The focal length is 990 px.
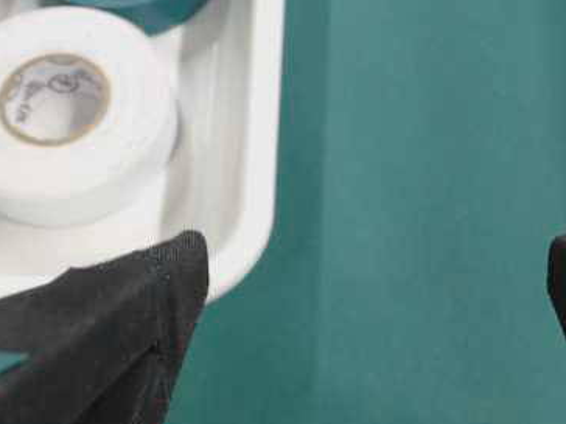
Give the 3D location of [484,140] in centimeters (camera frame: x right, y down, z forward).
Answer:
(7.0, -2.5, 34.2)

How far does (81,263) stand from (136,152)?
0.131 feet

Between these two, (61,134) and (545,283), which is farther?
(61,134)

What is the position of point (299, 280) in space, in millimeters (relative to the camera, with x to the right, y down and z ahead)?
(5, 22, 318)

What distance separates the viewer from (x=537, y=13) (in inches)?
14.46

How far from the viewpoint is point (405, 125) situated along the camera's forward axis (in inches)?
13.63

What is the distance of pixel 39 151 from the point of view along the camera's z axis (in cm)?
32.5

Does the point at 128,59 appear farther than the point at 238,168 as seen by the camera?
Yes

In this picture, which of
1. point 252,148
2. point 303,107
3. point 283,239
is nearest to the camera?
point 252,148

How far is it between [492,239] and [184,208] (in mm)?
103

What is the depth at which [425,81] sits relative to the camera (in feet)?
1.163

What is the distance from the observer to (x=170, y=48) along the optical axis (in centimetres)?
36.4

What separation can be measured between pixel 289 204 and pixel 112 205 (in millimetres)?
58

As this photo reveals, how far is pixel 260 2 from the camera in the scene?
319 millimetres

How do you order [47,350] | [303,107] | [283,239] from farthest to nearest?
[303,107]
[283,239]
[47,350]

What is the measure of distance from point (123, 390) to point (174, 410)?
161mm

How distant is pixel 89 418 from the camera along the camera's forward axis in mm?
140

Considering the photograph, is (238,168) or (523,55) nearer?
(238,168)

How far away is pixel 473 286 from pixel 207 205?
0.299 feet

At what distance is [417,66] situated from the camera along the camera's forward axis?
358 mm

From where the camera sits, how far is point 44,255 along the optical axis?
12.96 inches

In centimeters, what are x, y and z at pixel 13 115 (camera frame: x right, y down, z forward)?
(-9.0, -3.2, 33.8)

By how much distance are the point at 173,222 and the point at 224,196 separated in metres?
0.020
